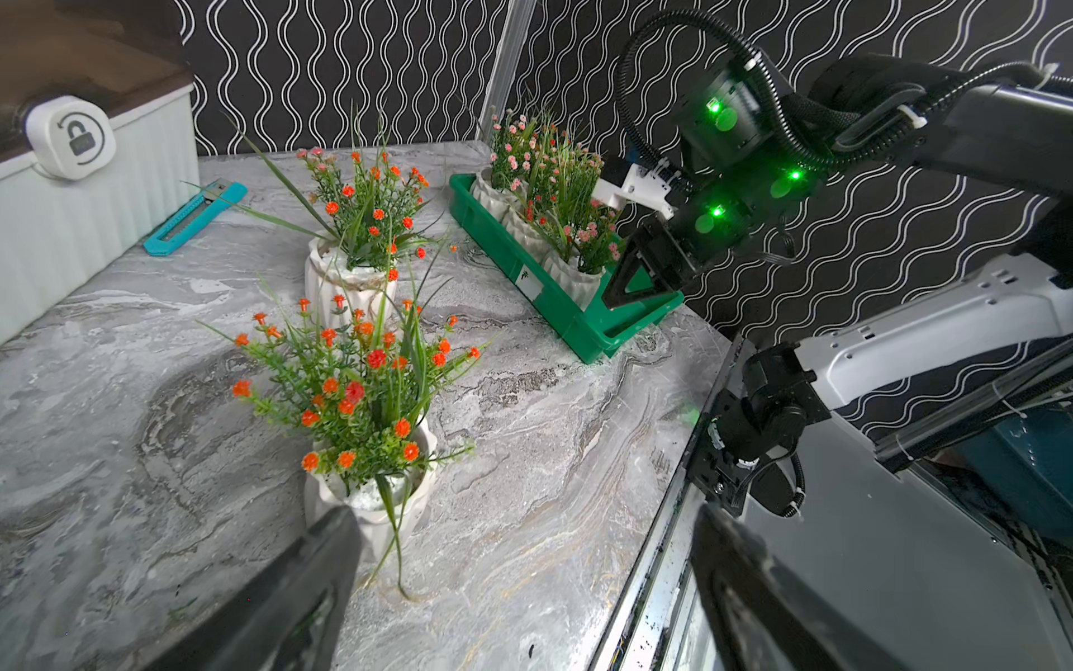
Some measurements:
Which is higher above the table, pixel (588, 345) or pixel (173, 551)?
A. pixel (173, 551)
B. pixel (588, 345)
B
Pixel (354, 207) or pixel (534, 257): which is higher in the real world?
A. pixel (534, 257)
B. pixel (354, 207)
B
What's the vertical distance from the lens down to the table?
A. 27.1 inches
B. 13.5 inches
B
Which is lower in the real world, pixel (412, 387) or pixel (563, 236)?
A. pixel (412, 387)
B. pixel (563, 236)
B
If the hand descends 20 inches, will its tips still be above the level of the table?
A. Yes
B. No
B
